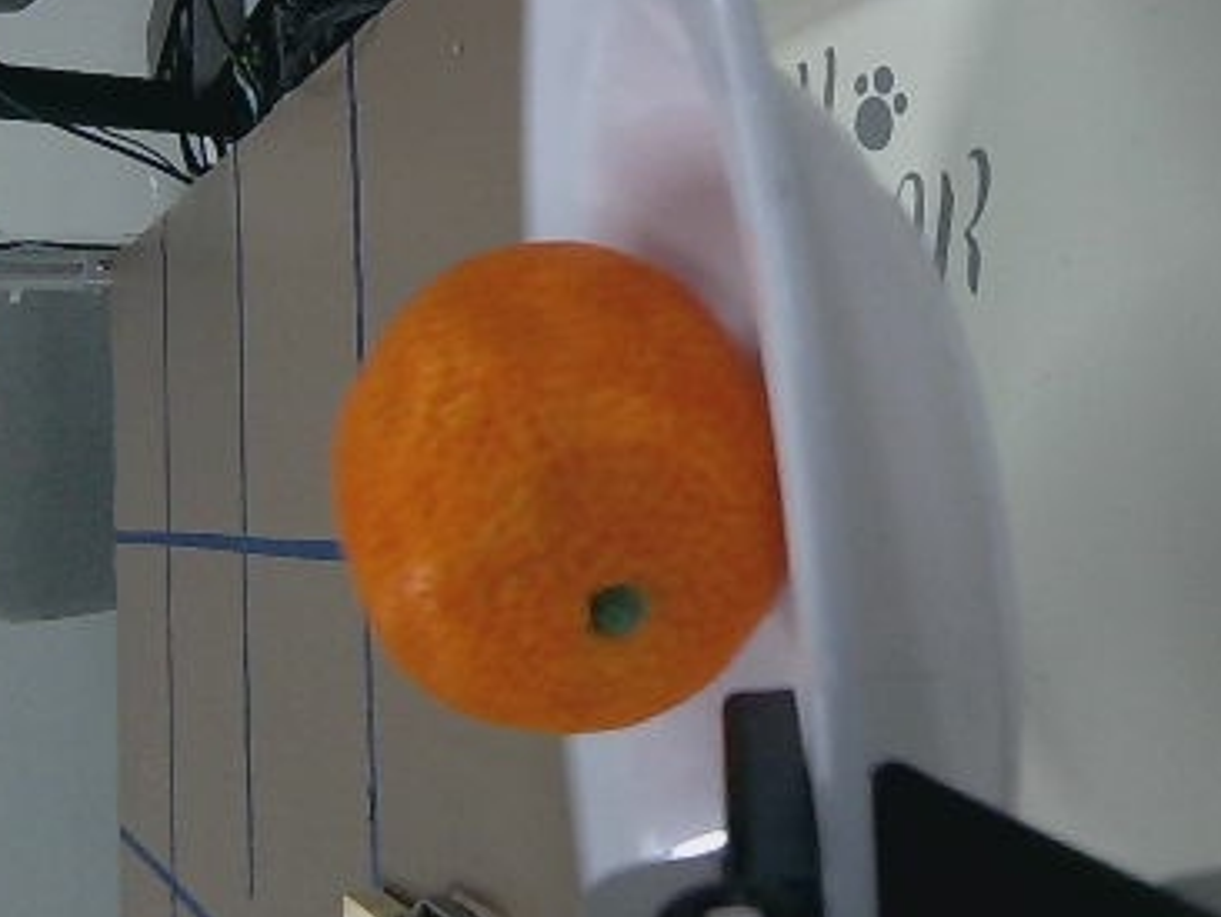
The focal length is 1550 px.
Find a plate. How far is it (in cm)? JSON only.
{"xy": [678, 151], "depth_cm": 23.2}
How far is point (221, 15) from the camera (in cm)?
103.7
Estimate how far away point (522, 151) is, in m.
0.546
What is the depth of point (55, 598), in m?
1.798
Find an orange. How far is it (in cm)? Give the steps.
Pixel: (552, 451)
Endpoints: (525, 244), (585, 727)
Span in pixels = sqrt((585 - 525)^2 + (727 - 244)^2) = 487 px
Real span ≈ 6.5 cm
Distance from the camera = focal length * real span / span in pixels = 1550 * 6.5 / 487 = 20.7 cm
